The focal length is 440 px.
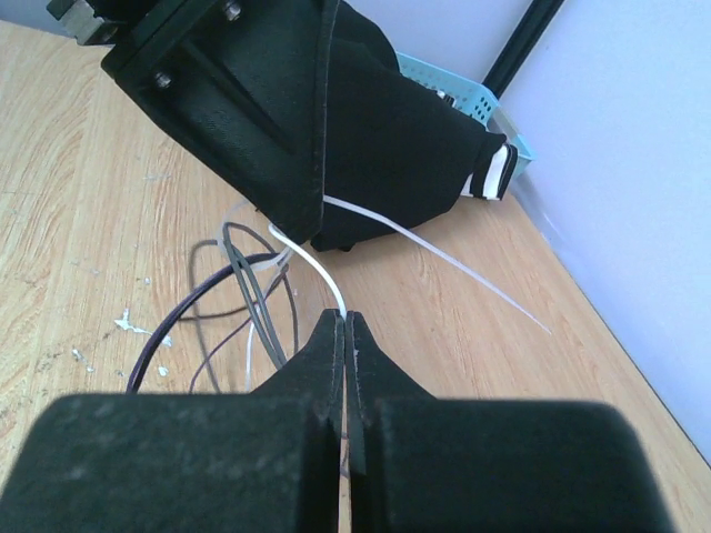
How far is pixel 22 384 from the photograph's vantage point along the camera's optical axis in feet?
0.80

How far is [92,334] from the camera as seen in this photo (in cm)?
27.9

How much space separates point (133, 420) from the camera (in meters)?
0.03

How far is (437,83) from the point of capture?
2.248 ft

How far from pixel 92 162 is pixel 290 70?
0.32 meters

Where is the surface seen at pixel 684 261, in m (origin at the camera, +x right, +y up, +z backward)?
(0.368, 0.009, -0.485)

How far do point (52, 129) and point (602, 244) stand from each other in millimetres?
633

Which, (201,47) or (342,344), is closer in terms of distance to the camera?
(342,344)

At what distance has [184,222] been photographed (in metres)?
0.37

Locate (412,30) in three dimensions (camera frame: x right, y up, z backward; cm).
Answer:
(8.3, 36.1, -65.5)

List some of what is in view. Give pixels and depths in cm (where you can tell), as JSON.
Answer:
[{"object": "light blue basket", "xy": [478, 94], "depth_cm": 69.6}, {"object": "thin white strand", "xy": [319, 269]}]

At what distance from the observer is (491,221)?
0.58 m

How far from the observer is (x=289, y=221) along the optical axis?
0.17 metres

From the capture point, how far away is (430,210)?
0.46m

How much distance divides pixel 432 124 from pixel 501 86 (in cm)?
35.1

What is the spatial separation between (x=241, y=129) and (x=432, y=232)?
1.272 feet

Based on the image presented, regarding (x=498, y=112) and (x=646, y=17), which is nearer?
(x=646, y=17)

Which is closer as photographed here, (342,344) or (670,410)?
(342,344)
